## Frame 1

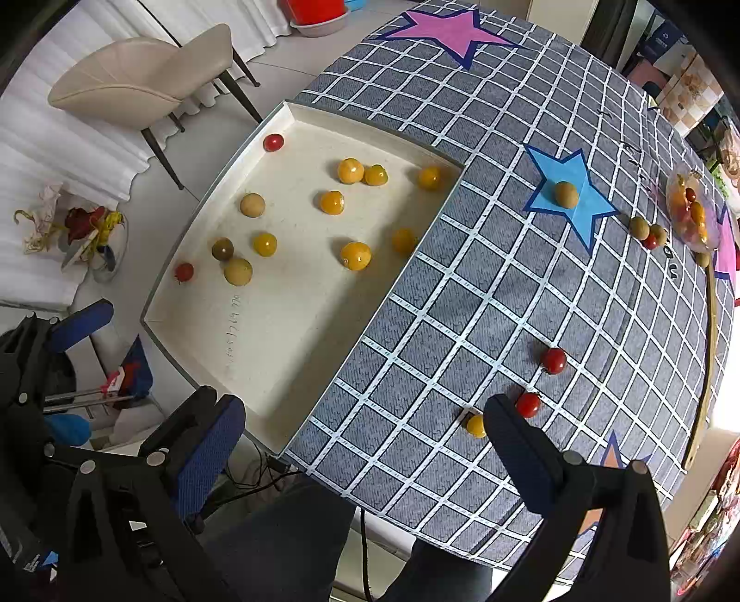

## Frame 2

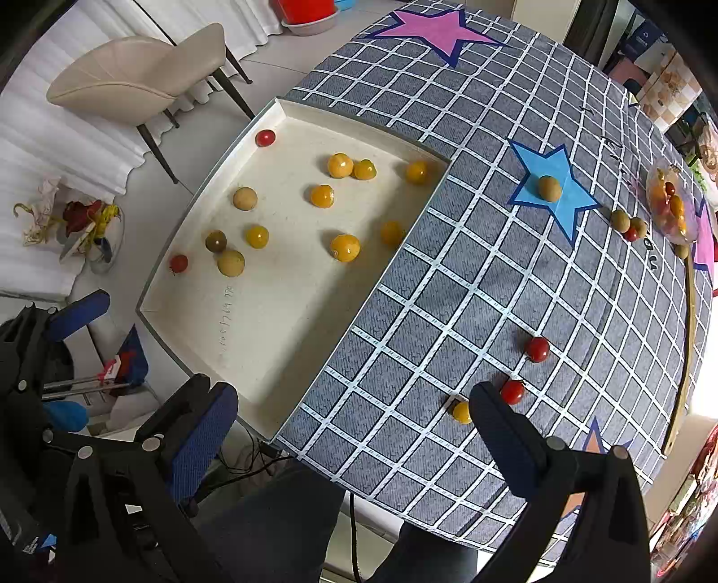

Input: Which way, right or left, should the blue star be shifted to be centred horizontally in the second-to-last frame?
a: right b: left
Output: b
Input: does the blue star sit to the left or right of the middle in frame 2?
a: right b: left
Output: a
